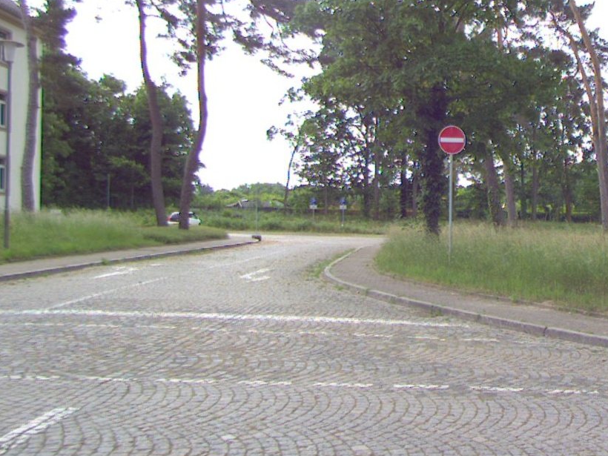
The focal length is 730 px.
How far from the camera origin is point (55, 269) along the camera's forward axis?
18.7 meters

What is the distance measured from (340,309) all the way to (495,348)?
3665 millimetres

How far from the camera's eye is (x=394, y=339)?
29.9 ft

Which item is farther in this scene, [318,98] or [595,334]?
[318,98]

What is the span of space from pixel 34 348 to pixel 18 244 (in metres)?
13.8

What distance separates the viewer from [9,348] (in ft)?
27.7

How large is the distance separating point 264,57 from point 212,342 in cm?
3191

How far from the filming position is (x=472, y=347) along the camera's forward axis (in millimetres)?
8526

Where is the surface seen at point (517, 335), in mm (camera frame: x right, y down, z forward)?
(2865, 1401, 9526)

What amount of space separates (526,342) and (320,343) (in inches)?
104

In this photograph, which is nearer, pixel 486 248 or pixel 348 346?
pixel 348 346

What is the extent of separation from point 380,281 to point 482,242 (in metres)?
2.32

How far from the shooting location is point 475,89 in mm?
19954

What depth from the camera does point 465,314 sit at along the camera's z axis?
11.4m

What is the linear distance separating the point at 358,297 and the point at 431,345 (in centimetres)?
504

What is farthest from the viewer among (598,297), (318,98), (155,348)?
(318,98)

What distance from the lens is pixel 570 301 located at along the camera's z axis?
36.7 feet

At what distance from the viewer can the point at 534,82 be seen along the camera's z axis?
2135 cm

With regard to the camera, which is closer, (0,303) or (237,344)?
(237,344)

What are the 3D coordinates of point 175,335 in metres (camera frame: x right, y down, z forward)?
(-1.48, 1.24, 9.29)

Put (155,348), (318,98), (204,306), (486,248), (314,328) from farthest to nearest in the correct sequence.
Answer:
(318,98) > (486,248) > (204,306) > (314,328) > (155,348)

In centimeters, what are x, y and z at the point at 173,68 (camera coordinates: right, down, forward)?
(-703, -858, 4320)

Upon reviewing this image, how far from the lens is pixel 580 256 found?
1227 cm
